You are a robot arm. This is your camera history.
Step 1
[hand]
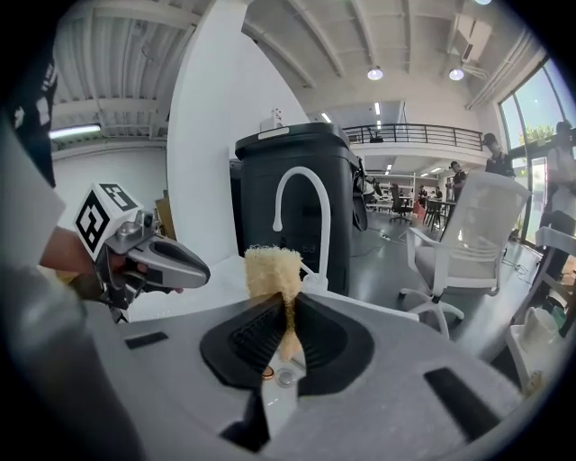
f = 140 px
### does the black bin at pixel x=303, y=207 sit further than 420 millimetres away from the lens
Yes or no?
Yes.

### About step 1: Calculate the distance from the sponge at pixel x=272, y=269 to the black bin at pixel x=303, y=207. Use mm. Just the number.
449

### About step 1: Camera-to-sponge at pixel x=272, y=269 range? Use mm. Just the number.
109

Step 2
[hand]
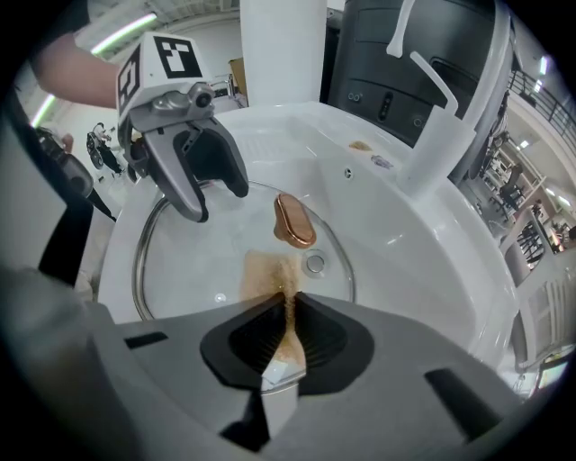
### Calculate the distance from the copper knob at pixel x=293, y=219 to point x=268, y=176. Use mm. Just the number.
189

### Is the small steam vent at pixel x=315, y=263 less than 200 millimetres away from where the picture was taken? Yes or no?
No.

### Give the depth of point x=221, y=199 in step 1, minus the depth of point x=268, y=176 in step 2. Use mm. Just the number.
273

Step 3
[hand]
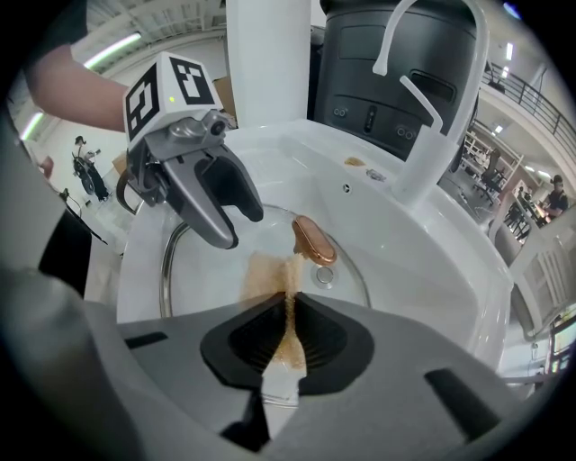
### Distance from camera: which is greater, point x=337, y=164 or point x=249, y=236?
point x=249, y=236

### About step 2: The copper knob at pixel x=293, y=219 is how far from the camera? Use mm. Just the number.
136

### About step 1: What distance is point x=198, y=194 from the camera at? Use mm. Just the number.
473

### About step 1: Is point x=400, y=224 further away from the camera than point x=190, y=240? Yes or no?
Yes.

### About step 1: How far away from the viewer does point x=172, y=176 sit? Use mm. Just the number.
392

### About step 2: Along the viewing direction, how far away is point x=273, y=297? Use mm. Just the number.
99

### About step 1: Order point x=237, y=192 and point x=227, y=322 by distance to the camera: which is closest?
point x=227, y=322

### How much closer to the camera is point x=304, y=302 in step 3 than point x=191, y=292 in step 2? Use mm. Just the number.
133

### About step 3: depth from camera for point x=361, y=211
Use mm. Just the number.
239

